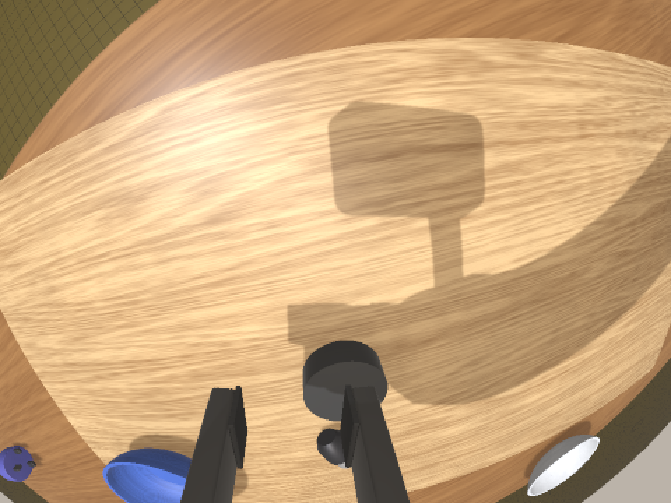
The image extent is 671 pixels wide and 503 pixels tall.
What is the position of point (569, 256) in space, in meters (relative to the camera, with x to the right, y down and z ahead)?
(0.144, 0.003, 0.161)

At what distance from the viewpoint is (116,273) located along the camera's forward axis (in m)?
0.133

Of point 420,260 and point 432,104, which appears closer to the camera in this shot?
point 432,104

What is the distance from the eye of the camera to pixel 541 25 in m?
0.118

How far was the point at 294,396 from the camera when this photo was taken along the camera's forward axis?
0.168 meters

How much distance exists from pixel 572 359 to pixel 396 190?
20.1 centimetres

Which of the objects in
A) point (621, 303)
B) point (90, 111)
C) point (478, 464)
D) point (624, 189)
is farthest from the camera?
point (478, 464)

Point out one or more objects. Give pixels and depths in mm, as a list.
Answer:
- bowl (147,479): 180 mm
- plug (332,447): 164 mm
- cap (338,372): 143 mm

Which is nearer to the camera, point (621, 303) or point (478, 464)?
point (621, 303)

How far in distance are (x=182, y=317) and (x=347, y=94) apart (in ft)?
0.426

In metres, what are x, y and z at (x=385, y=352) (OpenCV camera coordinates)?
(0.027, 0.054, 0.164)

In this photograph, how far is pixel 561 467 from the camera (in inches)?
9.81

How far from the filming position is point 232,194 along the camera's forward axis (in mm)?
129

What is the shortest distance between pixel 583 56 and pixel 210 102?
203mm

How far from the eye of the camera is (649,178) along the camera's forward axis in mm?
153

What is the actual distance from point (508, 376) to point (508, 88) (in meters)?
0.174

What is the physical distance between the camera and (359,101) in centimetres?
12.3

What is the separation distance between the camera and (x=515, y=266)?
0.516 ft
